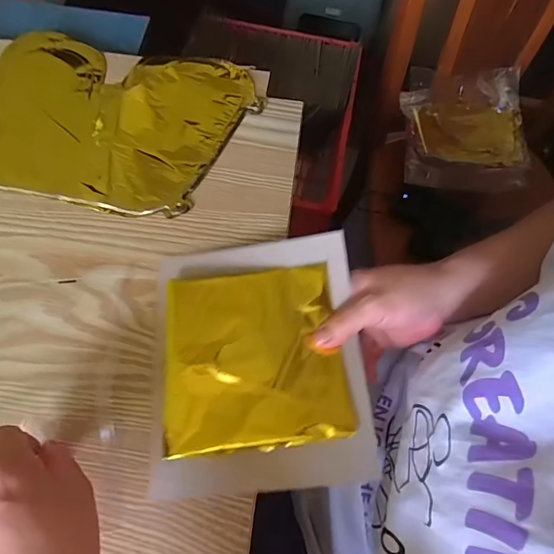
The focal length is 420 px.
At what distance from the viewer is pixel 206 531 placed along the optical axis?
0.944 feet

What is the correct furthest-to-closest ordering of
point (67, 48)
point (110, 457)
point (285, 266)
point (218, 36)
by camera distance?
point (218, 36) → point (67, 48) → point (285, 266) → point (110, 457)

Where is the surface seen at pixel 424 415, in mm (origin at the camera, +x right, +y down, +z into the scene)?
(96, 90, 274)

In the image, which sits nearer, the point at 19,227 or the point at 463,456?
the point at 463,456

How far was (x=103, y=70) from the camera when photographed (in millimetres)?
473

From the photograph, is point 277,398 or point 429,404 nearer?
point 429,404

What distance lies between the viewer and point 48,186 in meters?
0.399

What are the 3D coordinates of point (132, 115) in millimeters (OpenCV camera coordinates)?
(-150, -169, 436)

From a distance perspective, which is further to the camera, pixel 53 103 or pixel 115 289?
pixel 53 103

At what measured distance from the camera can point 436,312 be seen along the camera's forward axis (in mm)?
325

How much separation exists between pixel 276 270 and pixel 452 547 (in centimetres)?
21.9

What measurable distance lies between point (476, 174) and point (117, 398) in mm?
744

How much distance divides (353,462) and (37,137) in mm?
418

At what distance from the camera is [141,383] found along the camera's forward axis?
0.328 meters

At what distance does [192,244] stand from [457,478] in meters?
0.272

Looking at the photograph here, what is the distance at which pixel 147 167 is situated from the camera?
1.328 feet

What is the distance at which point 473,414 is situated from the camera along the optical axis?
235 millimetres

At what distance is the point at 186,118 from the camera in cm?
43.2

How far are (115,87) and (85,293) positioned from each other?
0.239 meters

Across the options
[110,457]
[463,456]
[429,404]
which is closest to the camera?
[463,456]

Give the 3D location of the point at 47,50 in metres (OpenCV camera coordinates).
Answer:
(-0.264, -0.260, 0.481)

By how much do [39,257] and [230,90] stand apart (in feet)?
0.862

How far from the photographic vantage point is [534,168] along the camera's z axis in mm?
816
